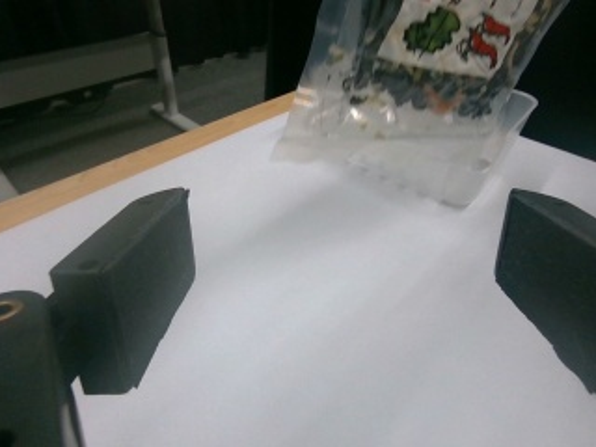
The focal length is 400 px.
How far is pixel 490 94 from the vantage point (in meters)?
0.274

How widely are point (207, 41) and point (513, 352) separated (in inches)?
97.44

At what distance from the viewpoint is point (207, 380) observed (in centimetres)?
27.1

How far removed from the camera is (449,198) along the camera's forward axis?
0.426 m

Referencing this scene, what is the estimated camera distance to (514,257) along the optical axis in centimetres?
9.6

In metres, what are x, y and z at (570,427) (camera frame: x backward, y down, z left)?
(-0.251, 0.133, -0.178)

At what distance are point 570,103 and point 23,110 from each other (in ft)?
6.633

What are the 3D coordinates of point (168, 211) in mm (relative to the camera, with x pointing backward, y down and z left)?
(-89, -3, 28)

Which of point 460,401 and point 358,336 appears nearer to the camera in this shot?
point 460,401

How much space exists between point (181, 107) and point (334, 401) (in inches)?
76.18

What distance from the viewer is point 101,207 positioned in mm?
403

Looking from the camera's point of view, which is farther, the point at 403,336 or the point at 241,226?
the point at 241,226

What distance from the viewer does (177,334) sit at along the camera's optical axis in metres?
0.299

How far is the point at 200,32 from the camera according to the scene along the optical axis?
7.579 ft

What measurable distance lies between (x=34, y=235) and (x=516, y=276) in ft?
1.304

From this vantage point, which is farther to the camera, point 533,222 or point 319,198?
point 319,198

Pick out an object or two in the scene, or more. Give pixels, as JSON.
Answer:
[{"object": "tub", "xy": [447, 159]}]

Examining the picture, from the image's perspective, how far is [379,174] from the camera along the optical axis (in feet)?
1.530
